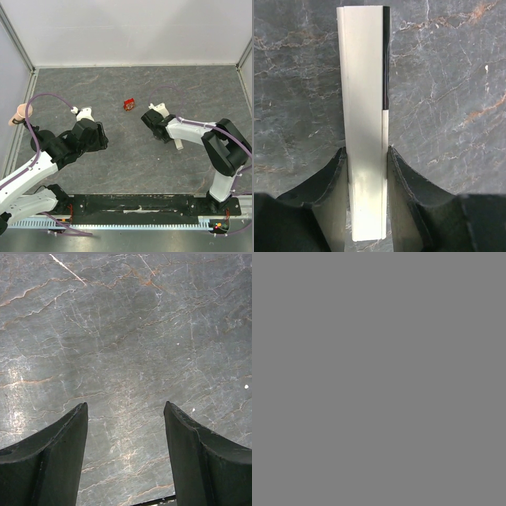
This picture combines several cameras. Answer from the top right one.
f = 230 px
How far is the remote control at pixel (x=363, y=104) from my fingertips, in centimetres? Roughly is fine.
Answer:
4
